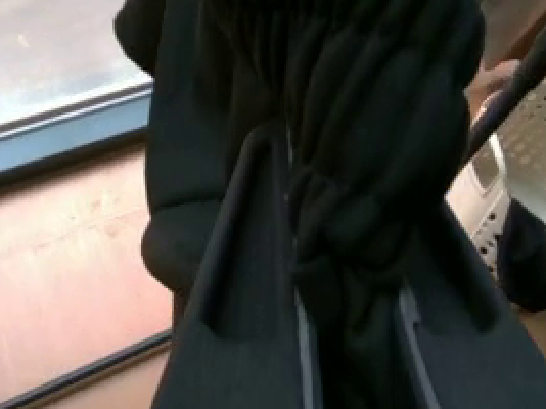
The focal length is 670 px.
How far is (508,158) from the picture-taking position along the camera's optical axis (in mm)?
1496

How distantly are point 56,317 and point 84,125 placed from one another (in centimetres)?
37.3

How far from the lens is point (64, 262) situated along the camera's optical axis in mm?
1238

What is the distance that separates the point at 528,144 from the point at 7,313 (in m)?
1.116

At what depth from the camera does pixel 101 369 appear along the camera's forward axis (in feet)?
3.851

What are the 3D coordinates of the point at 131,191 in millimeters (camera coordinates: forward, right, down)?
(1324, -281, -27)

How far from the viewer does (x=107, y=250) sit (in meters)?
1.266

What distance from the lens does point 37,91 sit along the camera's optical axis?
126.0cm

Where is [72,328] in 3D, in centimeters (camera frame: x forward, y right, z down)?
(119.5, -35.8, 22.0)

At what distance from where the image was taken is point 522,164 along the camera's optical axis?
149.8 cm

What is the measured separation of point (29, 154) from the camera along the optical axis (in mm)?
1253

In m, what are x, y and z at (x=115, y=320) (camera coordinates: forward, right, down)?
(1.217, -0.286, 0.209)

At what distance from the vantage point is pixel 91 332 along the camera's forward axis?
1.199 metres

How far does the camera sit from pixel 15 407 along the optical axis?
3.670ft
